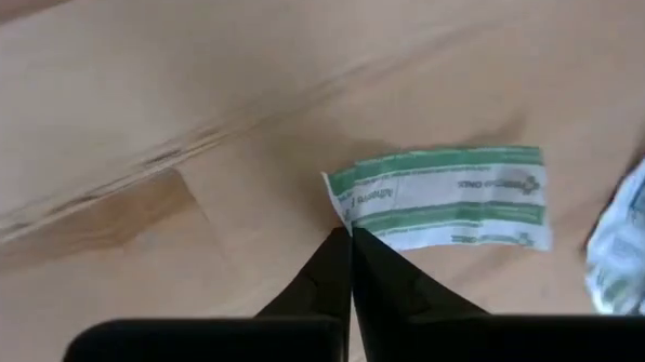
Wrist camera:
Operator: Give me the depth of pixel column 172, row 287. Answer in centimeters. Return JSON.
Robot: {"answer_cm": 10.6}
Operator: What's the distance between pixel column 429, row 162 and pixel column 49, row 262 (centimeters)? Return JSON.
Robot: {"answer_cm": 11.6}
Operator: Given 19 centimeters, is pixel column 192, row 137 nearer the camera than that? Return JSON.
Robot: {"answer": true}
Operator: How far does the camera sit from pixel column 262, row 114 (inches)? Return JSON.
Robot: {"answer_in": 3.9}
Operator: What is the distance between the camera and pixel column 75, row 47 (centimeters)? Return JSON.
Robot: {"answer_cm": 8.4}
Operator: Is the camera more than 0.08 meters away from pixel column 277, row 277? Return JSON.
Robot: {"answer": true}
